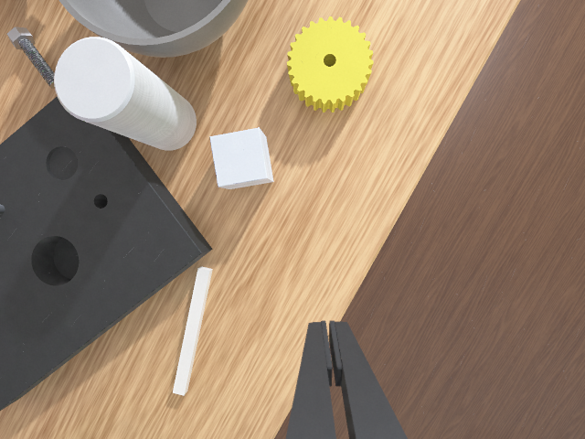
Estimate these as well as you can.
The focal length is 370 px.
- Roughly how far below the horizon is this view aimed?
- 85 degrees
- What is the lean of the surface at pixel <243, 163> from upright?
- 90 degrees
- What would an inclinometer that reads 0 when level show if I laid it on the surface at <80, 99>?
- 0 degrees
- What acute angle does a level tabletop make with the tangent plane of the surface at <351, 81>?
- 0 degrees
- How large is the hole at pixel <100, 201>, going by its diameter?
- 1 cm
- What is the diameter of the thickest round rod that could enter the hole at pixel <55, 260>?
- 3 cm
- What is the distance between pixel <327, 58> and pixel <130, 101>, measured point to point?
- 12 cm
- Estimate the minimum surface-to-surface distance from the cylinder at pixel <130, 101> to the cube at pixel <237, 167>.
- 2 cm
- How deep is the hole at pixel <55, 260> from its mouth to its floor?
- 2 cm
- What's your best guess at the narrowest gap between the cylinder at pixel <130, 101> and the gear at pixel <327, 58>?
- 7 cm
